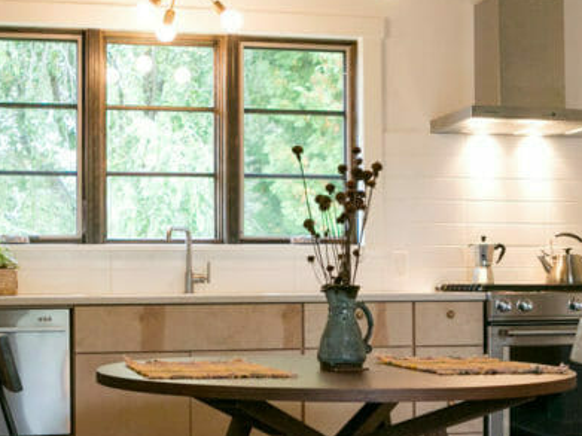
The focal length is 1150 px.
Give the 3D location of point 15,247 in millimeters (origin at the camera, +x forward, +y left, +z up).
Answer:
(5024, 1191, -132)

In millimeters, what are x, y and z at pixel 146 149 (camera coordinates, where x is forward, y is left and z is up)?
(5252, 649, 304)

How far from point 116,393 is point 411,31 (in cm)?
227

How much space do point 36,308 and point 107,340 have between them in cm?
30

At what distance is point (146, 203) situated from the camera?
5228 mm

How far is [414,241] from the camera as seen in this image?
5.42 meters

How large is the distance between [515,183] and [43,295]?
229cm

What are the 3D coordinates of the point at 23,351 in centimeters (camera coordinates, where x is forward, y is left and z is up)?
(445, 103, -52)

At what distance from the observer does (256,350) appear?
463 cm

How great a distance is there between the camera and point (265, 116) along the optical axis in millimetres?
5410

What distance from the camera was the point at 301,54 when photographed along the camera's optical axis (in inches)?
216

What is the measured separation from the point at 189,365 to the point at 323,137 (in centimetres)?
268

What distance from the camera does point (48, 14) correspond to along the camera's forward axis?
5154 millimetres

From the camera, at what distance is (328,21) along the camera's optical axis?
543 cm

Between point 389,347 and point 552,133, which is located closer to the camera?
point 389,347

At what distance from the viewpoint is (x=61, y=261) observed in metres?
5.05

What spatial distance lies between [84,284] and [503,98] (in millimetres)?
2070

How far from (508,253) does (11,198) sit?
232 centimetres

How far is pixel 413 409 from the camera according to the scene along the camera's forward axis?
4.71m
